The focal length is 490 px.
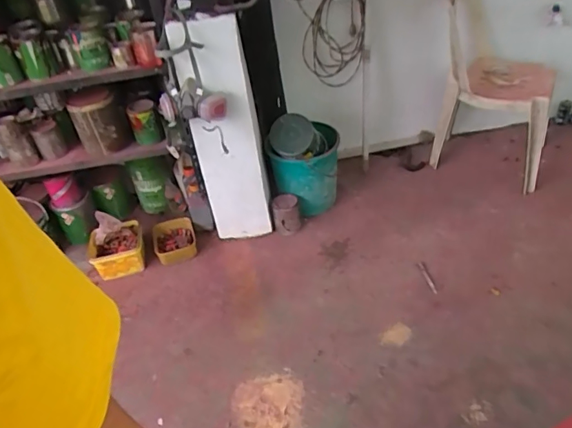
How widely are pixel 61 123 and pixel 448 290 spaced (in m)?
1.64

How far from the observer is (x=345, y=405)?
4.613 ft

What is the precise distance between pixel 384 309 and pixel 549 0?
1.38 m

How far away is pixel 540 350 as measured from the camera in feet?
4.92

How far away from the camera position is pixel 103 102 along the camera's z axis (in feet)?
6.04

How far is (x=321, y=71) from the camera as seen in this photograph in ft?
7.56

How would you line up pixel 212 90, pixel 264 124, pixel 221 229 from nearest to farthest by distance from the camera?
pixel 212 90 → pixel 221 229 → pixel 264 124

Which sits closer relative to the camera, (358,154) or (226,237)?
(226,237)

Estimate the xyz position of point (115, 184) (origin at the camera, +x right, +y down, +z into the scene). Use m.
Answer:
(-0.816, -0.141, 2.349)

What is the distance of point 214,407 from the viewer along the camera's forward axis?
146.6cm

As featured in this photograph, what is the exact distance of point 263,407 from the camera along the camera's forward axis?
4.660ft

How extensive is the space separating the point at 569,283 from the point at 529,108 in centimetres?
72.3

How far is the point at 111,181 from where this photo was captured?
234.7 centimetres

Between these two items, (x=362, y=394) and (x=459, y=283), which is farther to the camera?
(x=459, y=283)

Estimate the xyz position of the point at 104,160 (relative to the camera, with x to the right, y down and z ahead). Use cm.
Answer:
(-71.6, -21.0, 193.0)

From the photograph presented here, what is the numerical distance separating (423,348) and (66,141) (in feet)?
5.22

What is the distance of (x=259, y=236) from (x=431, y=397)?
0.91 metres

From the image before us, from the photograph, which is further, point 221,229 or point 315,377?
point 221,229

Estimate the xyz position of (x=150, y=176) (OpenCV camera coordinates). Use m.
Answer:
(-0.614, -0.172, 2.225)

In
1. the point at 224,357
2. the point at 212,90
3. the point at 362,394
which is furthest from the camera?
the point at 212,90

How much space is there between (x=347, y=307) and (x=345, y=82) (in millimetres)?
1069

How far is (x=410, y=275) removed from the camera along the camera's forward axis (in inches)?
67.34

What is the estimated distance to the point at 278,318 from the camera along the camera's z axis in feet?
5.40
